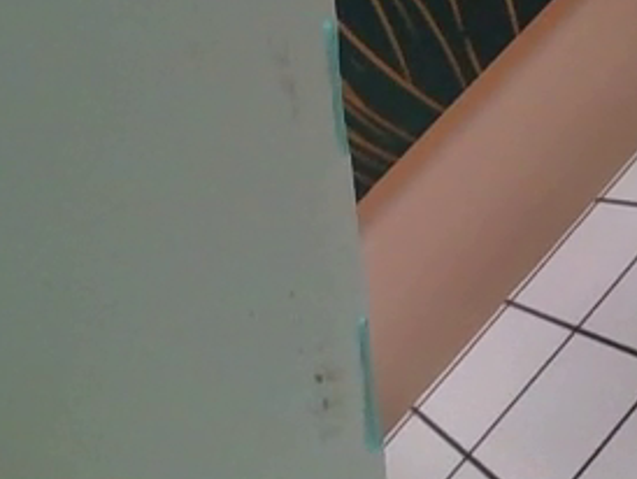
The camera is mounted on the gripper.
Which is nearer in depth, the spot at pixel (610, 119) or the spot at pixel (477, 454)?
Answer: Should be the spot at pixel (477, 454).
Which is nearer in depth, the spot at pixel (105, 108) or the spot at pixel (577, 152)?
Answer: Should be the spot at pixel (105, 108).
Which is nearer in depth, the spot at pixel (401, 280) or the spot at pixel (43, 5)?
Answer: Should be the spot at pixel (43, 5).
